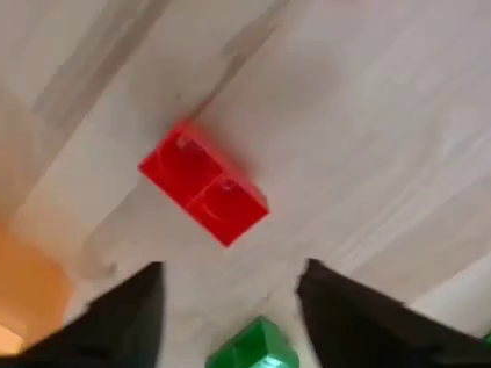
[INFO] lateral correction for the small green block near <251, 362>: right
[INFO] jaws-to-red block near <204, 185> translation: 5 mm left; 1 mm up; 87 mm forward
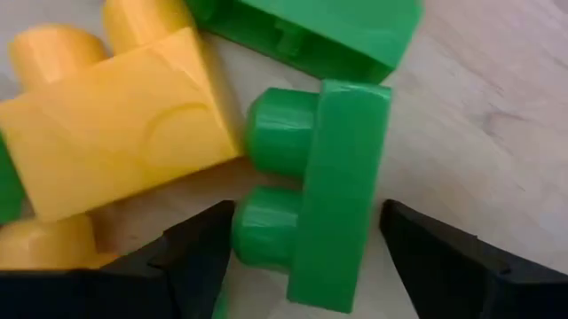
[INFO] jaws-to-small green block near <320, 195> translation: 0 mm right; 17 mm up; 22 mm back
